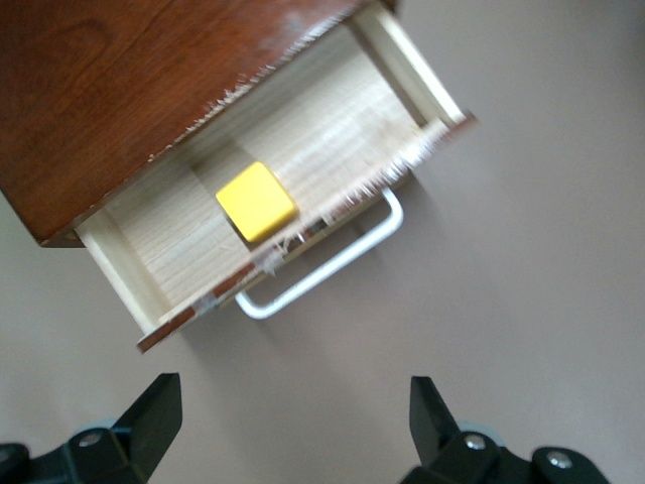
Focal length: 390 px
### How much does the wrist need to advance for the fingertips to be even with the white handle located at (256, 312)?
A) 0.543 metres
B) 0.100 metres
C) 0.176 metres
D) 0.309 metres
C

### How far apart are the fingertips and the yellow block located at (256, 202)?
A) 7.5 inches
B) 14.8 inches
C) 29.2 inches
A

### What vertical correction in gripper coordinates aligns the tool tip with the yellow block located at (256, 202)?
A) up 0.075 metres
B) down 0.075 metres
A

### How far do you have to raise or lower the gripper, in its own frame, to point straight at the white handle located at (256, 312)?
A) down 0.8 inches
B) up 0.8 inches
A

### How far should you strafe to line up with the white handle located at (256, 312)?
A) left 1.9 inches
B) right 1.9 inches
A

